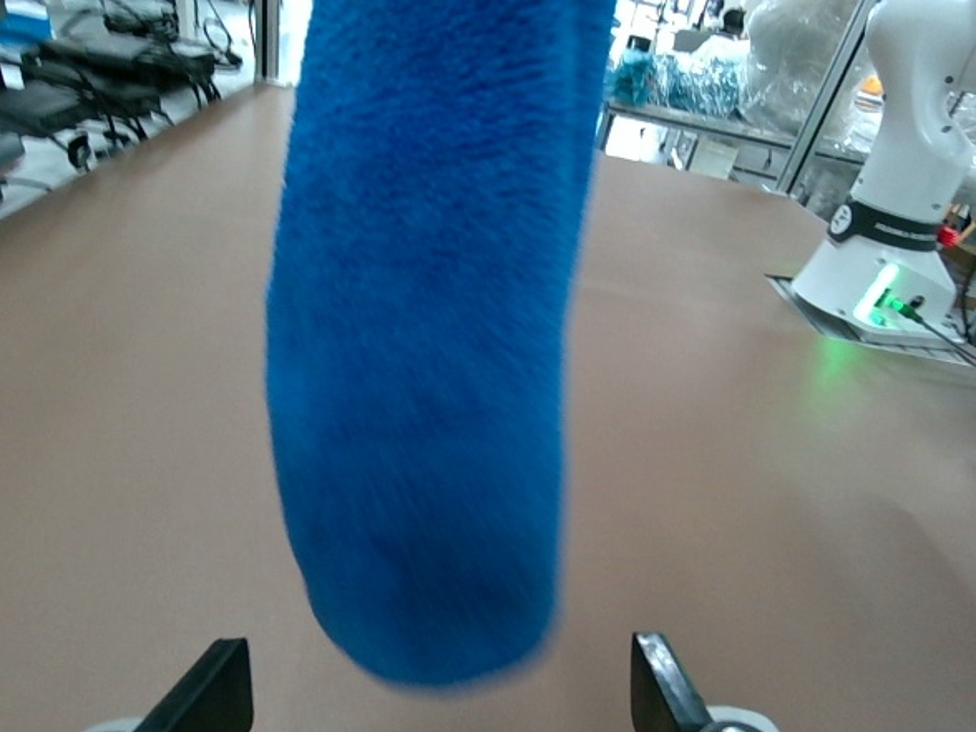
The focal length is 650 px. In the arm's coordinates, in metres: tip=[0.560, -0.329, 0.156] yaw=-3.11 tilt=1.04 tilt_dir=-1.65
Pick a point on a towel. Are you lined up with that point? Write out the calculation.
Towel: pixel (430, 332)
Going straight down, the gripper lands at: (444, 648)
Error right in the picture ≈ -0.014 m
Error up in the picture ≈ 0.023 m
Picture right, in the arm's axes = (cos(yaw), sin(yaw)) = (cos(-3.11), sin(-3.11)) = (-1.000, -0.032)
Picture up, in the arm's axes = (-sin(yaw), cos(yaw)) = (0.032, -1.000)
Move = error right × picture right + error up × picture up = -0.014 × (-1.000, -0.032) + 0.023 × (0.032, -1.000) = (0.015, -0.023) m
Goal = tip + move = (0.560, -0.329) + (0.015, -0.023) = (0.575, -0.352) m
Distance to move = √(0.015² + (-0.023)²) = 0.027 m
Lined up (within 0.02 m)? 0.027 ≥ 0.02, so no
